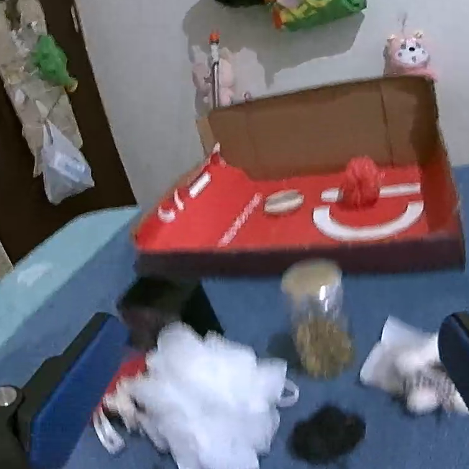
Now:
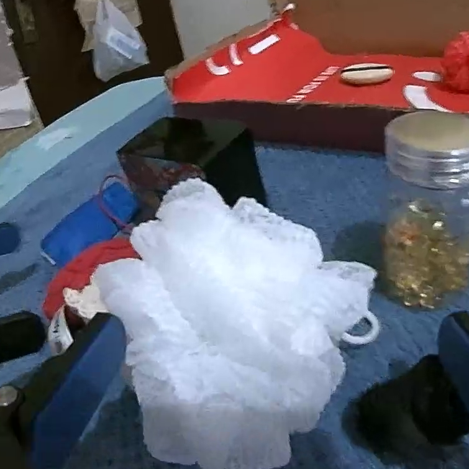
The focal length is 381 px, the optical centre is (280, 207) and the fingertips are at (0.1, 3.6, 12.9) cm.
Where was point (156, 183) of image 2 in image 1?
[148, 324]
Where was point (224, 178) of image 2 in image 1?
[192, 316]
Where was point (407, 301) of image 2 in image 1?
[314, 374]
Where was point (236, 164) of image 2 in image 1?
[197, 307]
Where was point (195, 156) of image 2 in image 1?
[172, 308]
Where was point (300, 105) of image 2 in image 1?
[233, 251]
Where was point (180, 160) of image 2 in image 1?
[161, 308]
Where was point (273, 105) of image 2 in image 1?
[214, 254]
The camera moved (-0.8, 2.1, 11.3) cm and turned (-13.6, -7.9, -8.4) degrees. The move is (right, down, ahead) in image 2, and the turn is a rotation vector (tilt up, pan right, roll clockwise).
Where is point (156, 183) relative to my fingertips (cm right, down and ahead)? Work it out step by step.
In image 1: (148, 324)
Lens distortion: too large to triangulate
Depth by eye ≈ 19.4 cm
Right of the camera ≈ -6.6 cm
Down from the camera ≈ -1.2 cm
From the fingertips = (right, down, depth) - fingertips = (-6.6, -1.2, 19.4) - (0.1, 3.6, 12.9) = (-6.7, -4.8, 6.5) cm
If I closed now, would that point be between the fingertips? no
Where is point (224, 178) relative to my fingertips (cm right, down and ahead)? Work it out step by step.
In image 1: (192, 316)
Lens distortion: too large to triangulate
Depth by eye ≈ 18.2 cm
Right of the camera = (x - centre x) × depth / focal length = (224 - 280) × 18.2 / 381 = -2.7 cm
Down from the camera = (y - centre y) × depth / focal length = (178 - 207) × 18.2 / 381 = -1.4 cm
From the fingertips = (right, down, depth) - fingertips = (-2.7, -1.4, 18.2) - (0.1, 3.6, 12.9) = (-2.8, -5.0, 5.3) cm
If I closed now, would that point be between the fingertips? no
